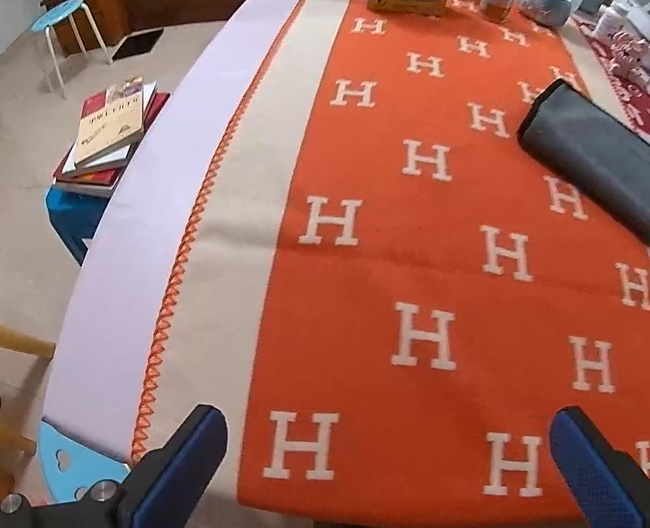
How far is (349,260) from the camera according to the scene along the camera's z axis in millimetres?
299

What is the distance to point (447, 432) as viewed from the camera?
23.7 cm

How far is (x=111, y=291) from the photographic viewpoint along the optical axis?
11.41 inches

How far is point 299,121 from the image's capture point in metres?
0.373

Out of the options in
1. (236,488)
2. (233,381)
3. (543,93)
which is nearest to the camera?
(236,488)

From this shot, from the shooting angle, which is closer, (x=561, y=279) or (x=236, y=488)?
(x=236, y=488)

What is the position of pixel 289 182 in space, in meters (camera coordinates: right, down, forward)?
(-0.032, -0.072, 0.336)

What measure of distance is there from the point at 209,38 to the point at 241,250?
6.536ft

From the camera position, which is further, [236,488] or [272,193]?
[272,193]

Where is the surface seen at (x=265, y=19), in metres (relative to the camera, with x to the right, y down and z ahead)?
(-0.101, -0.361, 0.488)

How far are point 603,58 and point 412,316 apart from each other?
66.3 cm

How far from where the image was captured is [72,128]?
150.7cm

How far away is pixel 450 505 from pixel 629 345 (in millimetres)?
217

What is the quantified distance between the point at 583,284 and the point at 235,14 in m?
0.598

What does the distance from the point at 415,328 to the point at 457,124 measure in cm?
23.6

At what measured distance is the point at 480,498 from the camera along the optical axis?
0.213m

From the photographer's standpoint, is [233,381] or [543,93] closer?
[233,381]

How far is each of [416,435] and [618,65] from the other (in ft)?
2.294

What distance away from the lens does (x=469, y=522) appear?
20.8 cm

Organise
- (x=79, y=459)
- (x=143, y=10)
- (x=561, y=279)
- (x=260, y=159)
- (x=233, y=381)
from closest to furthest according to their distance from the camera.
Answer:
1. (x=233, y=381)
2. (x=561, y=279)
3. (x=260, y=159)
4. (x=79, y=459)
5. (x=143, y=10)

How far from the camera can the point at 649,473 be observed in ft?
0.670

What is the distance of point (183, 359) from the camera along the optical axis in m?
0.263

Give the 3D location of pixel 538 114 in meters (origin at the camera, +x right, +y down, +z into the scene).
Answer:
(0.219, -0.166, 0.345)
